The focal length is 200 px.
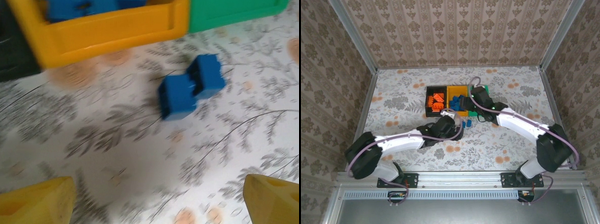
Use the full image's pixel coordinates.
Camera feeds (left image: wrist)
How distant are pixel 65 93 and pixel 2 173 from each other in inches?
2.95

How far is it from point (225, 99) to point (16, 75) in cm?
17.9

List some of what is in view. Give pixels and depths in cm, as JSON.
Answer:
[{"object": "green bin", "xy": [234, 9], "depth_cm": 17.8}, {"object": "table", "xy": [118, 157], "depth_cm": 16.4}, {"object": "yellow-orange bin", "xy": [108, 36], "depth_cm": 14.9}]

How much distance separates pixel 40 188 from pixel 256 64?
227mm

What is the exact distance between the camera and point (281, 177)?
184 millimetres

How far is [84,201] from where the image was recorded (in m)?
0.15

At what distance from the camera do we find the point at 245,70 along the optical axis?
0.21m

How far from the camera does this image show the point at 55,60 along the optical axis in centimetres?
14.1

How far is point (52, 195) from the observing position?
0.08 meters

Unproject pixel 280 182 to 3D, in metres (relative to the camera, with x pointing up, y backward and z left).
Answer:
(-0.029, -0.079, -0.054)

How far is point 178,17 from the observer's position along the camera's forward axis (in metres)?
0.16

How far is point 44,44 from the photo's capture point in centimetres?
13.2

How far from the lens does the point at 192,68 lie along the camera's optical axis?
0.588ft

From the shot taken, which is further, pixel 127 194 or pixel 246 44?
pixel 246 44

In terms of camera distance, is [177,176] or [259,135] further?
[259,135]

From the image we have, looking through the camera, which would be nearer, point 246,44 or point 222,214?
point 222,214

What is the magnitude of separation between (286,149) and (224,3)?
0.507 ft

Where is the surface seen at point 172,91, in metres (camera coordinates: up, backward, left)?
(0.016, -0.153, -0.018)
